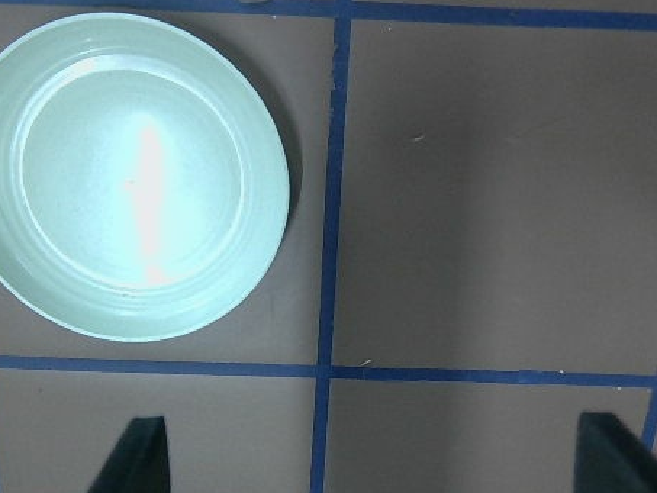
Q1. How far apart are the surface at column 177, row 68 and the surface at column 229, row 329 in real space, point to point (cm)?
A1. 17 cm

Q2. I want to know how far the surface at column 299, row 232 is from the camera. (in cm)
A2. 44 cm

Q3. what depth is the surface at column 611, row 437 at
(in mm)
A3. 130 mm

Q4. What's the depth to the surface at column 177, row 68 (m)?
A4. 0.40 m

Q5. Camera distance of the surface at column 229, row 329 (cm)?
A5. 46 cm

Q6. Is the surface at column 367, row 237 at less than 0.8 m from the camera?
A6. Yes

